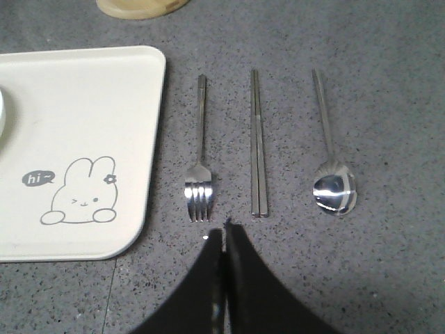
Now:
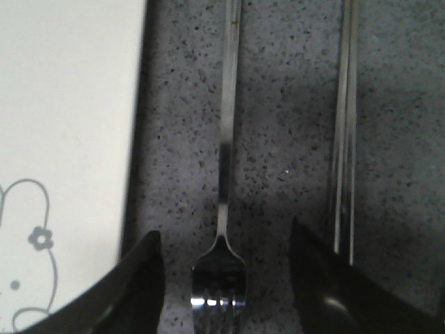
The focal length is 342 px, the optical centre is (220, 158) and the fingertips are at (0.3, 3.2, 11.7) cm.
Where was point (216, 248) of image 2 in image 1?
[196, 166]
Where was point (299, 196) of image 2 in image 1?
[237, 151]
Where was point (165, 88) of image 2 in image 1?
[171, 118]
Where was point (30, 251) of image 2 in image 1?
[104, 184]
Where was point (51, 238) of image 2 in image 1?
[115, 178]
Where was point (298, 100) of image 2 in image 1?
[234, 116]
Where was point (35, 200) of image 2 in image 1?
[108, 164]
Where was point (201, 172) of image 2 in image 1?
[189, 147]
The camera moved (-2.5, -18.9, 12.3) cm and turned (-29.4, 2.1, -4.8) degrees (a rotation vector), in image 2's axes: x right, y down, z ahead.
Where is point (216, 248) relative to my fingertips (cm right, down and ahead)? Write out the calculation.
In image 1: (196, 166)
Lens distortion: small
Corrected for the turn = (196, 166) rotated by (29.4, -2.1, 4.8) degrees = (187, -28)
Shift in y = -28 - 248 = -276 px
Pixels from centre = -28 - 158 = -186 px
Depth = (focal length × move down - pixels from centre × move ahead) / shift = (342 × (-18.9) - (-186) × 12.3) / (-276) = (-6463.8 - (-2287.8)) / (-276) = -4176 / (-276) = 15.1 cm
Right of the camera = (x - centre x) × depth / focal length = (216 - 220) × 15.1 / 342 = -0.2 cm
Down from the camera = (y - centre y) × depth / focal length = (248 - 158) × 15.1 / 342 = 4.0 cm
From the fingertips = (right, down, depth) - fingertips = (-0.2, 4.0, 15.1) - (0.3, 3.2, 11.7) = (-0.5, 0.8, 3.4) cm
Would the fingertips close on that exact spot? no
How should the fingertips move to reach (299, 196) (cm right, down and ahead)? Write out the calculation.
In image 1: (237, 151)
Lens distortion: small
Corrected for the turn = (237, 151) rotated by (29.4, -2.1, 4.8) degrees = (235, -42)
Shift in y = -42 - 196 = -238 px
Pixels from centre = -42 - 158 = -200 px
Depth = (focal length × move down - pixels from centre × move ahead) / shift = (342 × (-18.9) - (-200) × 12.3) / (-238) = (-6463.8 - (-2460)) / (-238) = -4003.8 / (-238) = 16.8 cm
Right of the camera = (x - centre x) × depth / focal length = (299 - 220) × 16.8 / 342 = 3.9 cm
Down from the camera = (y - centre y) × depth / focal length = (196 - 158) × 16.8 / 342 = 1.9 cm
From the fingertips = (right, down, depth) - fingertips = (3.9, 1.9, 16.8) - (0.3, 3.2, 11.7) = (3.6, -1.3, 5.1) cm
Would the fingertips close on that exact spot? no
